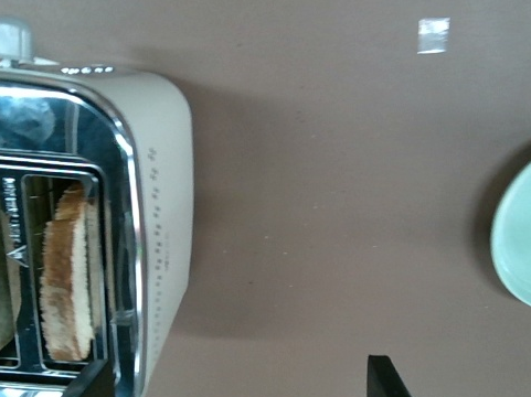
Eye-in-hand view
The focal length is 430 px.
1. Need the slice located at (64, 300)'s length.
3.8 inches.
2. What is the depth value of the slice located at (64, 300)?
9.0 inches.
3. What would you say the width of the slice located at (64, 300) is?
0.9 inches.
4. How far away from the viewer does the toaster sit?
9.2 inches.
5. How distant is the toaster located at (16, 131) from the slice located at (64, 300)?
3.8 inches.
